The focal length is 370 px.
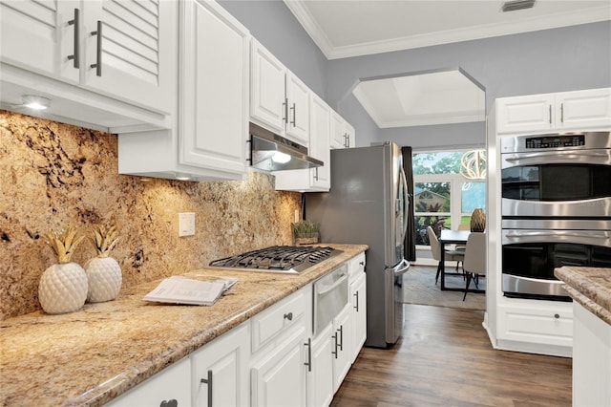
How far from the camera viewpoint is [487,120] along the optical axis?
367 cm

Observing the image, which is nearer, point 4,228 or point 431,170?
point 4,228

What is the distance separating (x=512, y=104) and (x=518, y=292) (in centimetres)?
160

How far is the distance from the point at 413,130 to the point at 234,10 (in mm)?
5577

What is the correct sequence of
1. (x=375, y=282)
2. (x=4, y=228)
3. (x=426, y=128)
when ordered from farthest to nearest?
1. (x=426, y=128)
2. (x=375, y=282)
3. (x=4, y=228)

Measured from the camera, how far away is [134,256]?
1557 millimetres

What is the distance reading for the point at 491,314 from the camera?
3.46 metres

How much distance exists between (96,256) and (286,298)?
2.47ft

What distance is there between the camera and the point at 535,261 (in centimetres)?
304

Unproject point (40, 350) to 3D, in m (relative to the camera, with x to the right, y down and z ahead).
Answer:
(-0.62, 0.34, 0.86)

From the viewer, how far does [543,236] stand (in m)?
3.00

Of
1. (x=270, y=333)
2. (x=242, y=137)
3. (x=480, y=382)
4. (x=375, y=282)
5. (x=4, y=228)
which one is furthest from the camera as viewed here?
(x=375, y=282)

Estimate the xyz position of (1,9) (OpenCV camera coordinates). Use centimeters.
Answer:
(-65, -42, 79)

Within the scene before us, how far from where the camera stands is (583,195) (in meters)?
2.91

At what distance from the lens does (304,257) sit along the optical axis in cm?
218

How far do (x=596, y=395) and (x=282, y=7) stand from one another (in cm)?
315

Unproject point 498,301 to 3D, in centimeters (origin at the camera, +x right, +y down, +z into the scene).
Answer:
(167, 85, 318)

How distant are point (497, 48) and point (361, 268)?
258 centimetres

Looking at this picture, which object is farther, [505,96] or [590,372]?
[505,96]

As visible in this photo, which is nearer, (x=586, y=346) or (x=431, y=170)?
(x=586, y=346)

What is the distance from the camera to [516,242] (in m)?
3.09

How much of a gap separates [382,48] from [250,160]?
2.79m

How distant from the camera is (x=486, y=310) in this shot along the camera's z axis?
377 centimetres
